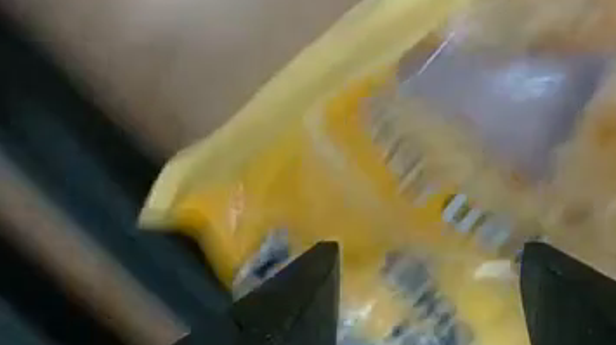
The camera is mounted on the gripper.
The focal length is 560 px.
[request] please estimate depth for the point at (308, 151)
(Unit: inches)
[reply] The camera is 5.0 in from the point at (308, 151).
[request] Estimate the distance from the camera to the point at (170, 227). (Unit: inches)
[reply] I'd say 5.6 in.
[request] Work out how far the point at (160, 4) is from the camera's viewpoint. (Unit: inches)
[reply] The camera is 5.1 in from the point at (160, 4).
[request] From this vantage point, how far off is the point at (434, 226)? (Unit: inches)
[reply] Close to 5.0 in.
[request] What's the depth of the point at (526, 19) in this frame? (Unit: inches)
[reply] Looks like 4.4 in.
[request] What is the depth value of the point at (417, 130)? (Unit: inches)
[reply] The point at (417, 130) sits about 4.7 in away.
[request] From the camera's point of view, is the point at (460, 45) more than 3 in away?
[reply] Yes
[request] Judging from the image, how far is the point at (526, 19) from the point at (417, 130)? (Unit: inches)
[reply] They're about 1.3 in apart.
